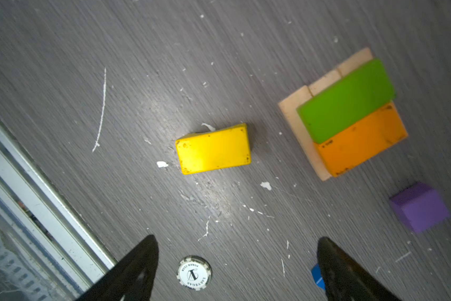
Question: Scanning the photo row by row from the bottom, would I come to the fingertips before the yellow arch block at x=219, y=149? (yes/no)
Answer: Yes.

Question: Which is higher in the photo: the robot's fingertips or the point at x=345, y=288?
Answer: The robot's fingertips are higher in the photo.

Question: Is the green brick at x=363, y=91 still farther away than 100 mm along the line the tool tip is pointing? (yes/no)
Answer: no

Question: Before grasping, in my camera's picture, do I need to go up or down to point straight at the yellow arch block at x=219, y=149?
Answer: Go up.

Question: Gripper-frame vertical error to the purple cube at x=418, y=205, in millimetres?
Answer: It's 25 mm down in the gripper's frame.

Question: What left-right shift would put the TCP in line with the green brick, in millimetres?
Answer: About 91 mm to the right, I think.

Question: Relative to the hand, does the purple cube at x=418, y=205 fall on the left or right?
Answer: Right!

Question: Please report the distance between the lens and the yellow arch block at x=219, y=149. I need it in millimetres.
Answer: Looks like 142 mm.

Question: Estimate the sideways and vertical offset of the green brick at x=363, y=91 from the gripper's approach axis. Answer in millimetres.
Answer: The gripper should go 91 mm to the right and 62 mm up.

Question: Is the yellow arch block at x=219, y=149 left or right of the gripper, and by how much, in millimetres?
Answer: Approximately 13 mm to the left.

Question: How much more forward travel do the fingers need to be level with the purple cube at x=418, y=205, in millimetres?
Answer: That'd be 50 mm.

